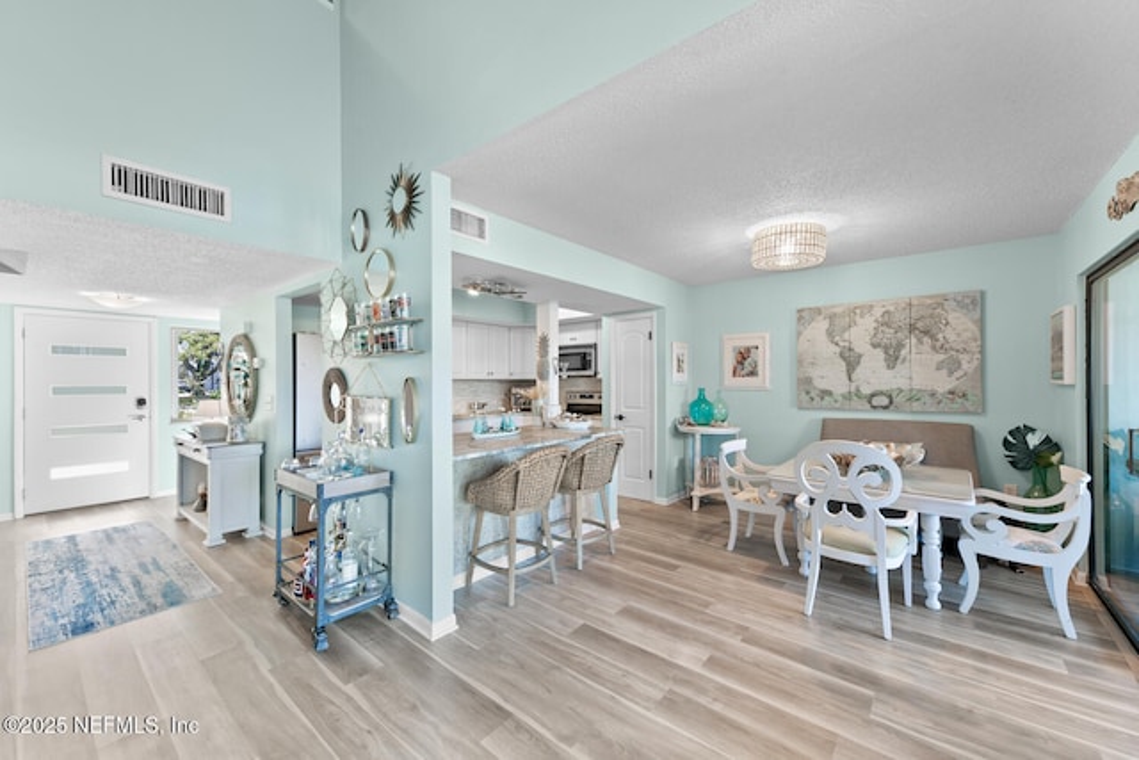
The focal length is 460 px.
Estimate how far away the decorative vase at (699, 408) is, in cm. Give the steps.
Opposite edges: (701, 387), (701, 425)
Physical size ≈ 40.8 cm
Size in pixels = 425 − 387 = 38 px
Depth = focal length × physical size / size in pixels = 460 × 40.8 / 38 = 493.9 cm
